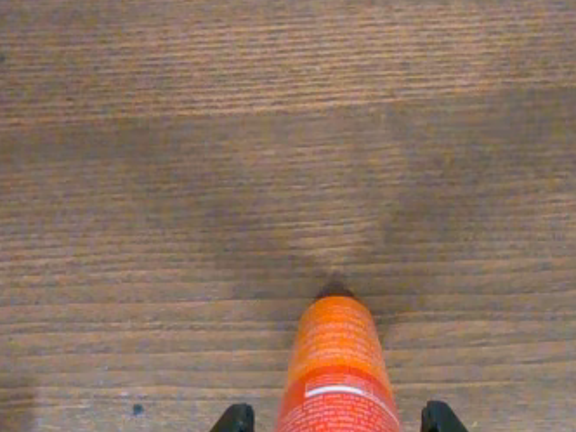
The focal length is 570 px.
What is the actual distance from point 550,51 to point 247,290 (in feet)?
0.472

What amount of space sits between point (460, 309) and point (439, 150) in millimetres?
59

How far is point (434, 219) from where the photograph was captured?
20.2cm

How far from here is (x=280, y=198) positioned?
211 mm

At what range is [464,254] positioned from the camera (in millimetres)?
199

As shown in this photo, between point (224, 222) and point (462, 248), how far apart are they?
0.088 meters

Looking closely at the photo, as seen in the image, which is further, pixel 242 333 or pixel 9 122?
pixel 9 122

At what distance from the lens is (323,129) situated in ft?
0.694

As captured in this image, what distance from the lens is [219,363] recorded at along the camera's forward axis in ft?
0.677

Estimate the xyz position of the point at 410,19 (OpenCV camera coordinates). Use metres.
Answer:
(0.047, -0.074, 0.212)

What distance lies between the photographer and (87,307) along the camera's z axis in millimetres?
215

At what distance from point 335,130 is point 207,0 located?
0.072m

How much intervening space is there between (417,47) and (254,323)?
0.391ft

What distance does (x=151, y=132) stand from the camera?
0.220 m

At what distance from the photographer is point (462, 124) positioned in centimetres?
20.5

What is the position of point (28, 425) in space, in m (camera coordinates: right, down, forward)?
(-0.094, 0.077, 0.213)

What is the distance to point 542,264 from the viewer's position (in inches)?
7.66

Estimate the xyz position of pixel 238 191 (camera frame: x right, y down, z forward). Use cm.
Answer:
(-1.8, -0.9, 21.3)

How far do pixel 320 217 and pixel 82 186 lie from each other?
3.57 inches

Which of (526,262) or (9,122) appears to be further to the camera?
(9,122)
